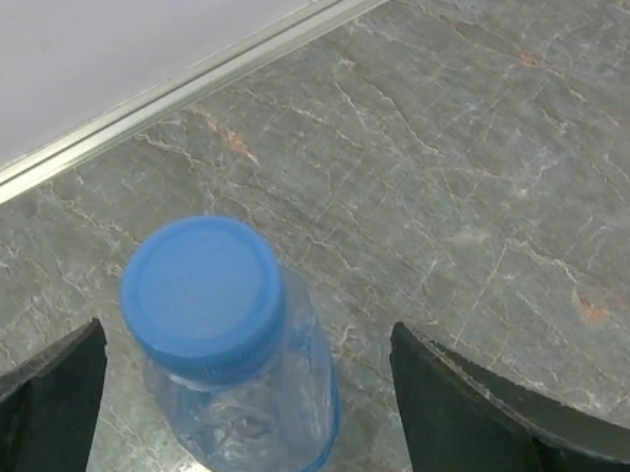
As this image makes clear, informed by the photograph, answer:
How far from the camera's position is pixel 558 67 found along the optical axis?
409 mm

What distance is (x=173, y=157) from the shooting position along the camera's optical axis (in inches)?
15.04

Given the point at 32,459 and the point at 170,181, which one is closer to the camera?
the point at 32,459

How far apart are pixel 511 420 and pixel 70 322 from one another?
304 mm

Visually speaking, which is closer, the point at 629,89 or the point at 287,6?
the point at 629,89

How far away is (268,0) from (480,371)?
0.42 m

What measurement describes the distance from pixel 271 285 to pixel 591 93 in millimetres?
362

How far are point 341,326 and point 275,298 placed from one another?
22.6cm

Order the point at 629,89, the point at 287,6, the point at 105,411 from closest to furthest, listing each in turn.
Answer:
the point at 105,411, the point at 629,89, the point at 287,6

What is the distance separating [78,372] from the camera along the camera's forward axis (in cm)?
12.0

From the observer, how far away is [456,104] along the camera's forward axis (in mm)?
395

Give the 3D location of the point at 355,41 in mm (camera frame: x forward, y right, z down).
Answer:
(422, 28, -141)

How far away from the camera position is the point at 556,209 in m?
0.36

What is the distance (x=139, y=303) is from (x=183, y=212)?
0.26 meters

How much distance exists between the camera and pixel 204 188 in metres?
0.37

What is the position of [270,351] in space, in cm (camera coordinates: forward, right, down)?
(11.2, -0.9, 2.3)

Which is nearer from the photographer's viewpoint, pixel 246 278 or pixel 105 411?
pixel 246 278

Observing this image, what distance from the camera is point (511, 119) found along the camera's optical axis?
0.39m

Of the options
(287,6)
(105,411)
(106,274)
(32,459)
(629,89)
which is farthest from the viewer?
(287,6)

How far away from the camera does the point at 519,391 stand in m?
0.10

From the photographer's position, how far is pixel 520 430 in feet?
0.27

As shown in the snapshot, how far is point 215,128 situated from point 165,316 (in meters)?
0.30

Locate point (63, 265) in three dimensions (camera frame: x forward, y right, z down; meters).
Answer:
(0.348, -0.161, 0.019)
